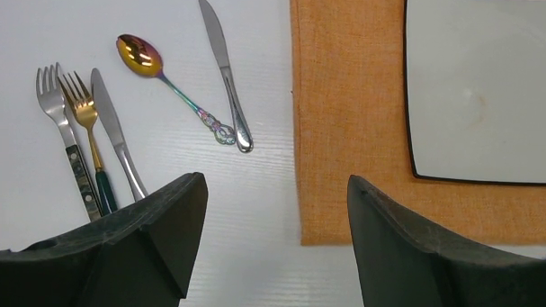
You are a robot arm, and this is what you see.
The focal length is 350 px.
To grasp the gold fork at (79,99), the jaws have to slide left.
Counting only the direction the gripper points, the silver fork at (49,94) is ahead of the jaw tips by 179 millimeters.
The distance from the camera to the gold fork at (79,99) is 372 millimeters.
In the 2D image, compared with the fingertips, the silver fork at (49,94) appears higher.
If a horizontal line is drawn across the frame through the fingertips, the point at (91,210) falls below it.
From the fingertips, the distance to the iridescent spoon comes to 287 millimeters.
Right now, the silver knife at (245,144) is 230 millimeters from the gripper tips.
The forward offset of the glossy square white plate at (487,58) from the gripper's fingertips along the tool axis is 241 millimeters.
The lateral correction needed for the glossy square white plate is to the right.
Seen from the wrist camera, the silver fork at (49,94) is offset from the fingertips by 242 millimeters to the left.
